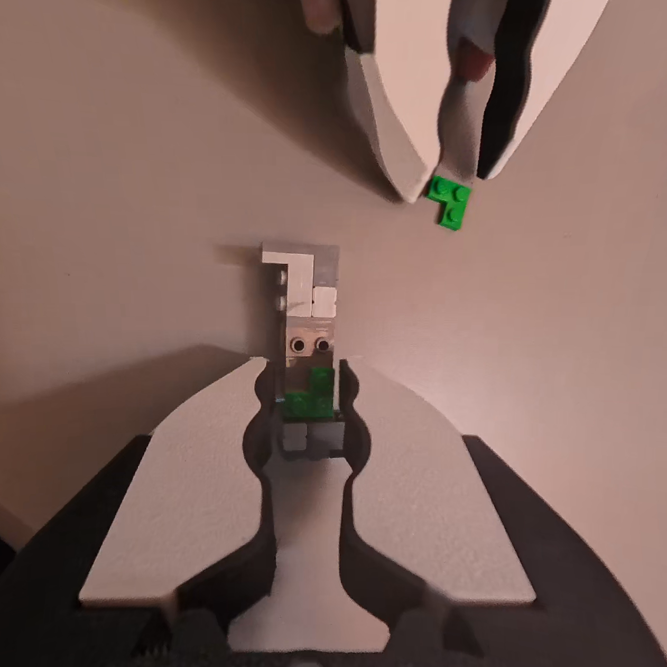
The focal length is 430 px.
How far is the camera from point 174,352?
14.8 centimetres

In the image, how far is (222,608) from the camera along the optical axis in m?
0.063

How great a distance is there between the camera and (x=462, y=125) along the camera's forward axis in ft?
0.597

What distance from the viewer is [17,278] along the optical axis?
5.41 inches

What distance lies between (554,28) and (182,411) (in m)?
0.147

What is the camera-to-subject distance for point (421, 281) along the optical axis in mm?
174

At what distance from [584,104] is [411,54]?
109 millimetres

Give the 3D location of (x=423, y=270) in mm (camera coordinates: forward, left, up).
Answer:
(175, -34, 22)

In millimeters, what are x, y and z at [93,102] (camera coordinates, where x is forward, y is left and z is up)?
(148, 80, 74)

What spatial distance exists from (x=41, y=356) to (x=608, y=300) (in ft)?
0.737

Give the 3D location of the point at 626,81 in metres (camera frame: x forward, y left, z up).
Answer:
(0.203, -0.120, 0.101)

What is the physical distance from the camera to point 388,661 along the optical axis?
47 mm

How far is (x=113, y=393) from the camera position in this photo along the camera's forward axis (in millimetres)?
142

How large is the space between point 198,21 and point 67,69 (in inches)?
1.83

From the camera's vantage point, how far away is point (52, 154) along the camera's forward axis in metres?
0.143

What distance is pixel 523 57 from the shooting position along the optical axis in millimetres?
141
